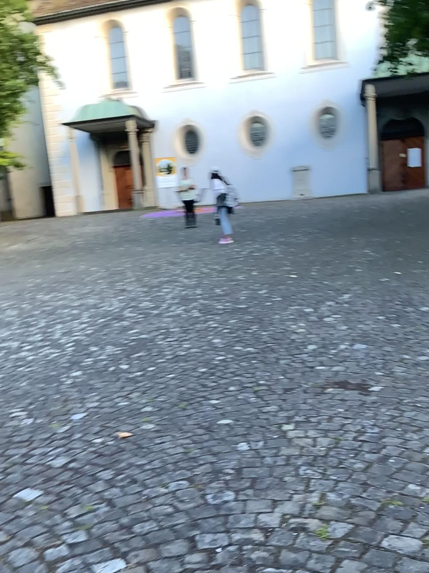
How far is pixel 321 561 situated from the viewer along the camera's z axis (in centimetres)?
187

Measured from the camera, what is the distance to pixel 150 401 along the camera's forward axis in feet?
12.4

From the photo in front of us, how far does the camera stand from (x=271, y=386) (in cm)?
387

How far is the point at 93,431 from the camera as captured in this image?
3.33m

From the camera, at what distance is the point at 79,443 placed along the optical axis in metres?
3.16

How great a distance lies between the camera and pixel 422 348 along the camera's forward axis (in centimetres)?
435

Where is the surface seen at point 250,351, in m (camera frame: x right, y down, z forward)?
(0.28, 0.50, 4.82)

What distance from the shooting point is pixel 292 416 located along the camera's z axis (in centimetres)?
328

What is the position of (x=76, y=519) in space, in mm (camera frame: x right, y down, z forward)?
(-506, 855, 2276)

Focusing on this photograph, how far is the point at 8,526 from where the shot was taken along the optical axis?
2276 millimetres

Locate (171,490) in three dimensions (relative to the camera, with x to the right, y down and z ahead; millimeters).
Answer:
(-173, 809, 2477)

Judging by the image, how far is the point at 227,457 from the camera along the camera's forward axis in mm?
2781
